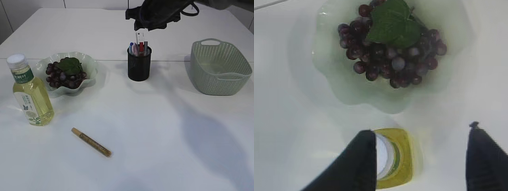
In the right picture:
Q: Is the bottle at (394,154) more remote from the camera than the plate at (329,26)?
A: Nope
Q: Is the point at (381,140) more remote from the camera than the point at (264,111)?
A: Nope
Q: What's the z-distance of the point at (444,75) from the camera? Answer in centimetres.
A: Around 48.1 cm
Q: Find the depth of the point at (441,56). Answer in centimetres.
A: Around 47.9 cm
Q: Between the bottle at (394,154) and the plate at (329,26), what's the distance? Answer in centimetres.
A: Around 27.5 cm
